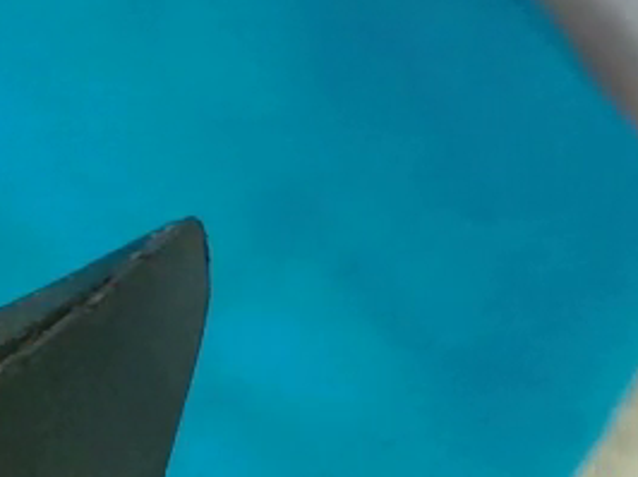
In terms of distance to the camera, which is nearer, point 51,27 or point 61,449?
point 61,449

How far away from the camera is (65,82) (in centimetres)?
24.8

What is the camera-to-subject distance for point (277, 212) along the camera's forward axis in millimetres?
246

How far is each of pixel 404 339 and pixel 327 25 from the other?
3.40 inches

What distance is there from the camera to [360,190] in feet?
0.824

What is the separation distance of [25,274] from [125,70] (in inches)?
2.16

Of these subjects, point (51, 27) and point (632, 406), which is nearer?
point (51, 27)

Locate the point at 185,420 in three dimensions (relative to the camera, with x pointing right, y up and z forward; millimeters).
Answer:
(-31, -43, 241)

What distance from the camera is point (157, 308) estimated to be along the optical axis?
135 millimetres

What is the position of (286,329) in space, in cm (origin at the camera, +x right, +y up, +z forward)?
(-0.7, -2.2, 24.6)

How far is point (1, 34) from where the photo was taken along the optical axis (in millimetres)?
251

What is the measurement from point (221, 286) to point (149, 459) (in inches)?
4.33

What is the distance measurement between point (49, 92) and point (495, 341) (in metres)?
0.134

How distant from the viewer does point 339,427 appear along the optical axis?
0.249 m

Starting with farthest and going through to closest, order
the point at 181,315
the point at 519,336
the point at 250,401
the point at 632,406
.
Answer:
the point at 632,406 → the point at 519,336 → the point at 250,401 → the point at 181,315

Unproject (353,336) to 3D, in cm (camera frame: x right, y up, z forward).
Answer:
(1.0, -2.5, 25.1)

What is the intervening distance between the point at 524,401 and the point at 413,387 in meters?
0.034

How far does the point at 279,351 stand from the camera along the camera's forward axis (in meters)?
0.246

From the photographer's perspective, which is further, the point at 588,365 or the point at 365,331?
the point at 588,365

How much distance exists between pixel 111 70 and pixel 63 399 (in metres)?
0.154

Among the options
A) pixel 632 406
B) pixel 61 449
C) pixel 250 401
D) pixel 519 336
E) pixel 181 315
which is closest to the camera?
pixel 61 449

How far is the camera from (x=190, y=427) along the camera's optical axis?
241 mm

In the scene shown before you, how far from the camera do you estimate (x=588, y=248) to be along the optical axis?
0.273 metres
